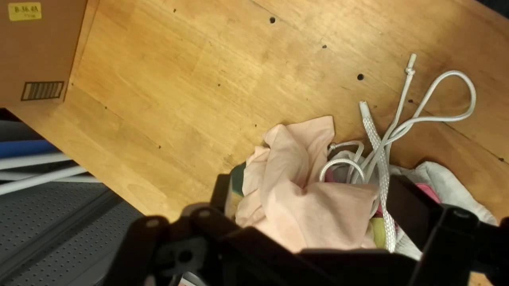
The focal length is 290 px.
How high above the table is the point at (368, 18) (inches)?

Relative to the table, the height of the point at (368, 18) is 0.0 inches.

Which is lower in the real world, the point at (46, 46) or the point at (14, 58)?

Of the point at (46, 46) and the point at (14, 58), the point at (46, 46) is lower.

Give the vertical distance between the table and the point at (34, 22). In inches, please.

Measured up from the table, the point at (34, 22) is at 3.7 inches.

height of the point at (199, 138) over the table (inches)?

Measured up from the table, the point at (199, 138) is at 0.0 inches.

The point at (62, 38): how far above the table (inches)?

The point at (62, 38) is 1.5 inches above the table.

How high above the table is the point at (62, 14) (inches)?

Measured up from the table, the point at (62, 14) is at 2.0 inches.

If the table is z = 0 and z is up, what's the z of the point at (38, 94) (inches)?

Measured up from the table, the point at (38, 94) is at 2.1 inches.

